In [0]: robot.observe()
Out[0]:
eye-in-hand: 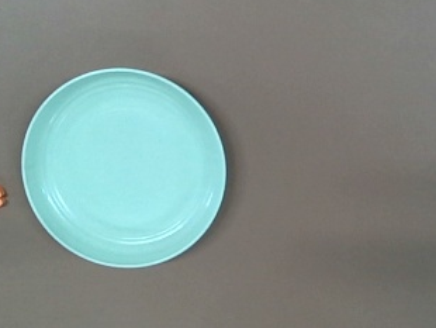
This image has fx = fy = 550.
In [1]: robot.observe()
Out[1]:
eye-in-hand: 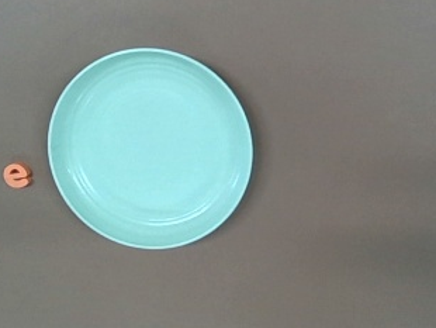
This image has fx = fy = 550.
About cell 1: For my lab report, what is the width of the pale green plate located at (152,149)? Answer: ~199mm
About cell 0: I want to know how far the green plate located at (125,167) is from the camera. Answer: ~544mm
